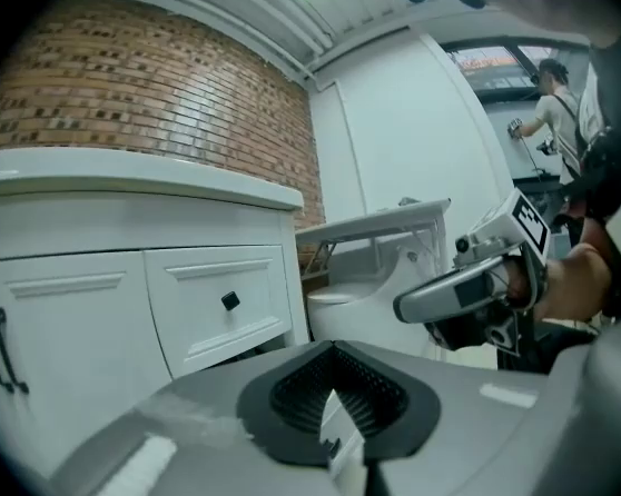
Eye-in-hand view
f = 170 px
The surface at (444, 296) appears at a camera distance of 10.7 centimetres.
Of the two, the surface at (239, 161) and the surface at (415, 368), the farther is the surface at (239, 161).
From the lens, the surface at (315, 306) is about 76.9 centimetres away.
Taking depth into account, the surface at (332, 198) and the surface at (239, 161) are 77.0 centimetres apart.
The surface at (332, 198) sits 136.5 centimetres from the camera.
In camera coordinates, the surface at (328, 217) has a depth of 138.6 centimetres.
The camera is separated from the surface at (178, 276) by 24.5 centimetres.
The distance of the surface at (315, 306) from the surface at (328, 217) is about 82.6 centimetres.
